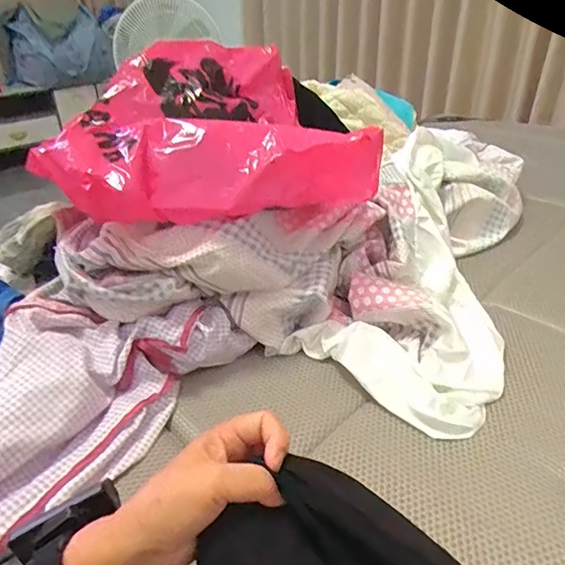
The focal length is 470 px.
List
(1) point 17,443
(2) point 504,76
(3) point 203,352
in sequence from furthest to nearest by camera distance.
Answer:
(2) point 504,76
(3) point 203,352
(1) point 17,443

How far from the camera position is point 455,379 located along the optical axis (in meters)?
0.519

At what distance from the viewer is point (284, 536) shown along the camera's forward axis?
286 millimetres

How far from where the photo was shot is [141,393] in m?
0.507

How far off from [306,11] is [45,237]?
463 mm

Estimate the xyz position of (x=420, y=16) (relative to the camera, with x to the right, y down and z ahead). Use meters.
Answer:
(0.499, -0.960, 1.702)

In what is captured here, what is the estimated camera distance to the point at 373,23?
1.796 meters

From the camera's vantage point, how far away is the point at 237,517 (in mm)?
288

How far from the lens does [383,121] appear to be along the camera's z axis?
834 mm

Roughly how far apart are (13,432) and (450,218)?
68.6 centimetres

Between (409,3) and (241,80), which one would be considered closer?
(241,80)

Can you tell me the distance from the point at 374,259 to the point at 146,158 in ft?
1.092

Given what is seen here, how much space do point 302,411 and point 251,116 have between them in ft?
1.310

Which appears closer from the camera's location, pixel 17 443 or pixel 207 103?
pixel 17 443

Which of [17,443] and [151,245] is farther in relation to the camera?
[151,245]

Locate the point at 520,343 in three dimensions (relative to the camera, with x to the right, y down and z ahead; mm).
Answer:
(299, 76, 594)

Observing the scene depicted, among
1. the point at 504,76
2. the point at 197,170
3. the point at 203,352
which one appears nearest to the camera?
the point at 197,170

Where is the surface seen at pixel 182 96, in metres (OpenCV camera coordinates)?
(-0.131, -0.245, 0.621)

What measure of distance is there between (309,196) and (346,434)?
260 mm

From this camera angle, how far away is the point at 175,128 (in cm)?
49.8

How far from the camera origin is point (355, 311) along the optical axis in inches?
23.09

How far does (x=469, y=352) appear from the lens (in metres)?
0.541

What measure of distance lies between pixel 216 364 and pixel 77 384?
157 millimetres
